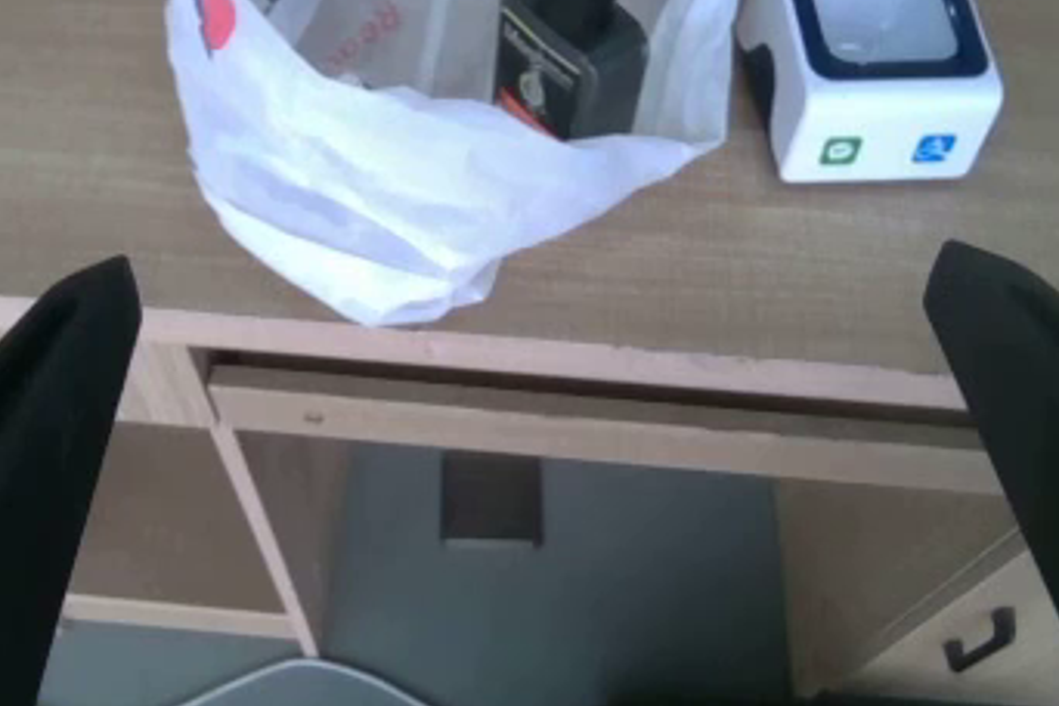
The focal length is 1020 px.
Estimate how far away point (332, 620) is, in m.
1.09
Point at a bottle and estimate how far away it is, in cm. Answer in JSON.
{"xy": [568, 35], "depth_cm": 41.0}
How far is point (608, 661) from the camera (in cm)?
106.7
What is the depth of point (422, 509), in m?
1.16
